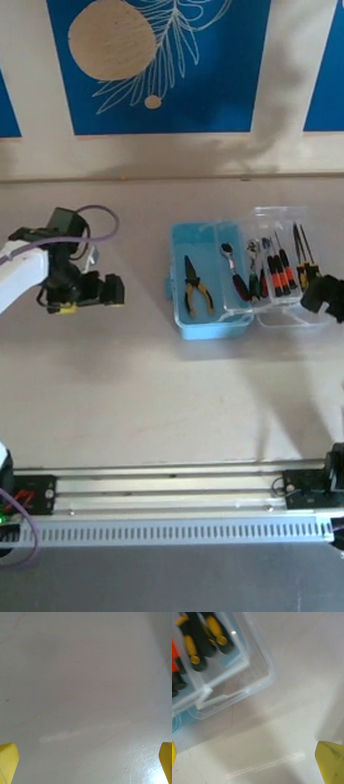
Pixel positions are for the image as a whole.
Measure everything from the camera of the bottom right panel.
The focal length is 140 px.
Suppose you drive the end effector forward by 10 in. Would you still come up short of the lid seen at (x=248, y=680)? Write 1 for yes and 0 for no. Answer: 0
